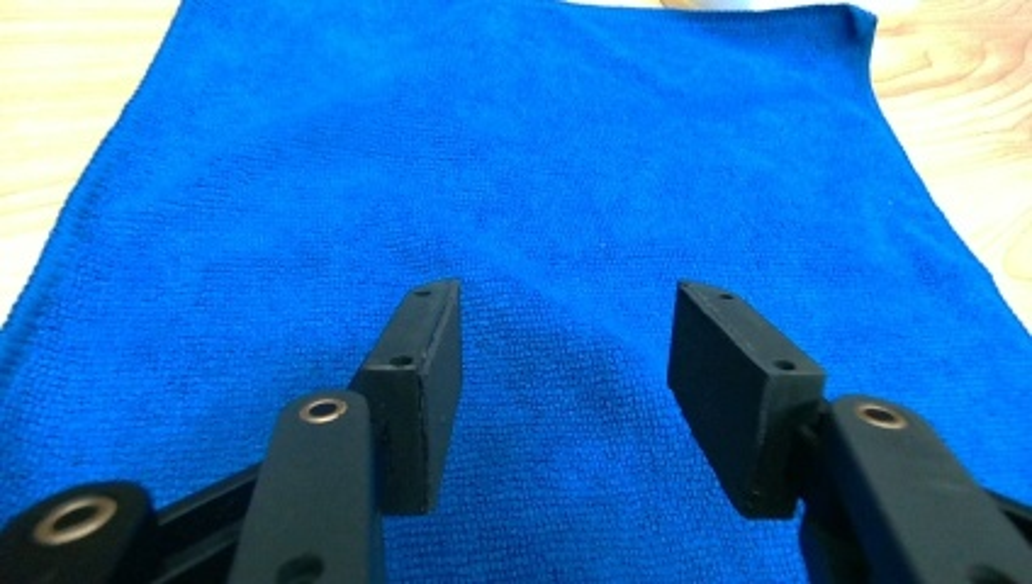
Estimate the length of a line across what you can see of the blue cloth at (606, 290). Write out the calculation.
Real size: about 30.8 cm
Edge pixels: (27, 290), (994, 290)
Apparent size = 994 - 27 = 967 px
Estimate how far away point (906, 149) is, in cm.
23.6
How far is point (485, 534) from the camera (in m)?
0.126
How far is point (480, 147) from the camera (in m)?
0.191
